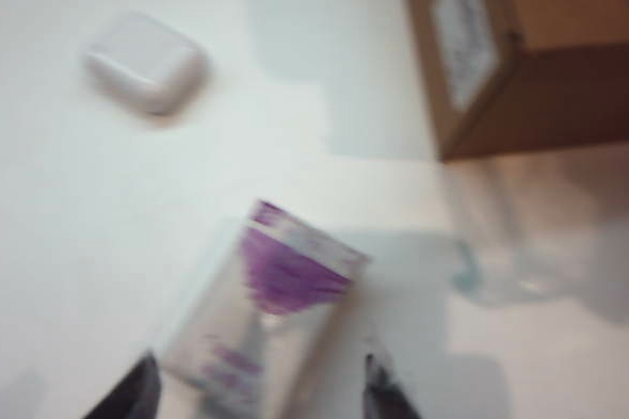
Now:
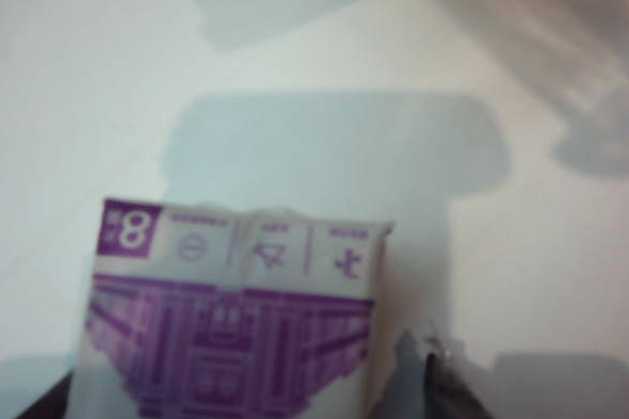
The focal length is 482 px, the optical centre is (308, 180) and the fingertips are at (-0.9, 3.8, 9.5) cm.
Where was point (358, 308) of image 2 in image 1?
[339, 279]
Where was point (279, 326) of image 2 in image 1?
[304, 272]
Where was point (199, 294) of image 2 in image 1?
[287, 250]
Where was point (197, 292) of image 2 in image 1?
[286, 249]
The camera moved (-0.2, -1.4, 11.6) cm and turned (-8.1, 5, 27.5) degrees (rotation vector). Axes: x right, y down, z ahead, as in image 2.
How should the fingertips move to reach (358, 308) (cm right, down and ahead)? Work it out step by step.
In image 1: (339, 279)
Lens distortion: small
Without the rotation = (339, 279) rotated by (8.1, -5, -27.5) degrees = (324, 197)
Shift in y = 197 - 308 = -111 px
Pixels from centre = 197 - 180 = 17 px
Depth = (focal length * move down - pixels from centre * move ahead) / shift = (482 * (-1.4) - 17 * 11.6) / (-111) = (-674.8 - 197.2) / (-111) = -872 / (-111) = 7.9 cm
Right of the camera = (x - centre x) * depth / focal length = (358 - 308) * 7.9 / 482 = 0.8 cm
Down from the camera = (y - centre y) * depth / focal length = (308 - 180) * 7.9 / 482 = 2.1 cm
From the fingertips = (right, down, depth) - fingertips = (0.8, 2.1, 7.9) - (-0.9, 3.8, 9.5) = (1.7, -1.7, -1.6) cm
If I closed now, would that point be between the fingertips? no
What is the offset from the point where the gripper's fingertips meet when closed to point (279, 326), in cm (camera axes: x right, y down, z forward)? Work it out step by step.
In image 1: (304, 272)
Lens distortion: small
Without the rotation = (304, 272) rotated by (8.1, -5, -27.5) degrees = (290, 207)
Shift in y = 207 - 326 = -119 px
Pixels from centre = 207 - 180 = 27 px
Depth = (focal length * move down - pixels from centre * move ahead) / shift = (482 * (-1.4) - 27 * 11.6) / (-119) = (-674.8 - 313.2) / (-119) = -988 / (-119) = 8.3 cm
Right of the camera = (x - centre x) * depth / focal length = (279 - 308) * 8.3 / 482 = -0.5 cm
Down from the camera = (y - centre y) * depth / focal length = (326 - 180) * 8.3 / 482 = 2.5 cm
From the fingertips = (right, down, depth) - fingertips = (-0.5, 2.5, 8.3) - (-0.9, 3.8, 9.5) = (0.4, -1.3, -1.2) cm
If I closed now, would that point be between the fingertips? maybe
